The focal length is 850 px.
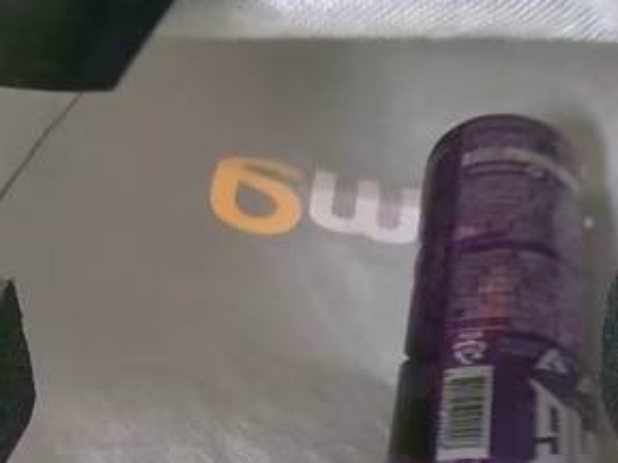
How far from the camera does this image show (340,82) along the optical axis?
37.3 centimetres

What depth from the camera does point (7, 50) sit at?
0.114 meters

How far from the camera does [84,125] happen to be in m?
0.325

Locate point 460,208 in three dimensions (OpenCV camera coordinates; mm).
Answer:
(50, -7, 275)

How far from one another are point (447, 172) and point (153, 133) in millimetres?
118

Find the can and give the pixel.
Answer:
(501, 311)

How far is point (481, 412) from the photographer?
209 mm

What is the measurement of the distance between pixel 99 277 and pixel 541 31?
0.187 meters

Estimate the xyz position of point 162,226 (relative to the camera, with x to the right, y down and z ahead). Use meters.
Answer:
(-0.052, -0.002, 0.306)

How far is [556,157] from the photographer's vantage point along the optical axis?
29.4 cm

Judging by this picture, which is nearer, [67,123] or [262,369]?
[262,369]

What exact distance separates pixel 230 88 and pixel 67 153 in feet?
0.265

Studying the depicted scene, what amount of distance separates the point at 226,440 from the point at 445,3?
15.2 cm

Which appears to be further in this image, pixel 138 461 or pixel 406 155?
pixel 406 155

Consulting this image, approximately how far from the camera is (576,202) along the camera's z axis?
0.287 m

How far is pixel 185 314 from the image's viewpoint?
27.9cm

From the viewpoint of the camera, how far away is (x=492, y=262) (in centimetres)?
25.0

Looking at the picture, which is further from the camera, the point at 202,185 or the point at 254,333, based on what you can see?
the point at 202,185
